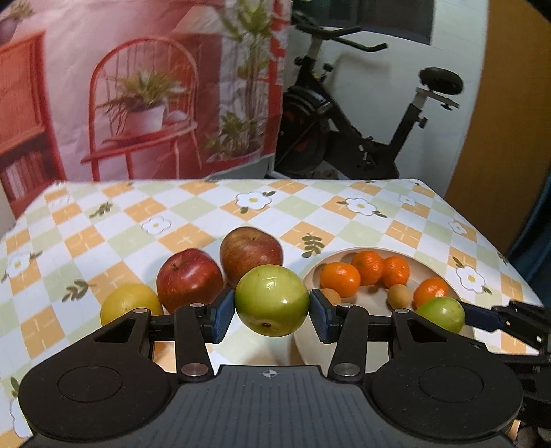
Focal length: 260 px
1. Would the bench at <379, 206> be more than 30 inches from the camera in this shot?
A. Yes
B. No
B. No
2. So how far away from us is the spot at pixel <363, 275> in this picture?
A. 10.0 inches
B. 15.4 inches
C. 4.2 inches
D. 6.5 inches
A. 10.0 inches
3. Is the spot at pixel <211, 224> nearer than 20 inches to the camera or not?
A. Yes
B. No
A. Yes
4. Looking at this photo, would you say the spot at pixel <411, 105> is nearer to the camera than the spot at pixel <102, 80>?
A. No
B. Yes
A. No
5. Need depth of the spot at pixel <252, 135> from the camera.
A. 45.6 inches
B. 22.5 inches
A. 45.6 inches
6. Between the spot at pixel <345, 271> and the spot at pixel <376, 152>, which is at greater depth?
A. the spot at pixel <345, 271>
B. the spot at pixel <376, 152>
B. the spot at pixel <376, 152>
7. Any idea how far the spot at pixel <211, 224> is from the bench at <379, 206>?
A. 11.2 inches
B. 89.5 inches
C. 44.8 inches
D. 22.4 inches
A. 11.2 inches
